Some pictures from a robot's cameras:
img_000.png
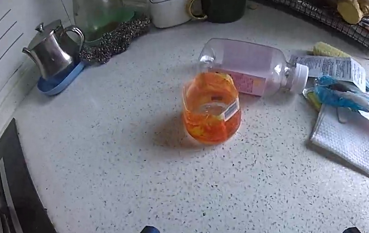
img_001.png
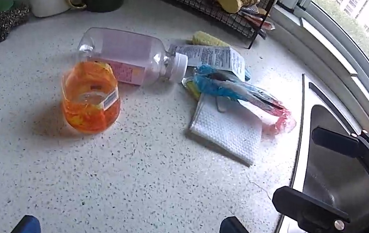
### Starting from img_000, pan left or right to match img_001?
right

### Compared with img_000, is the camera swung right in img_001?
yes

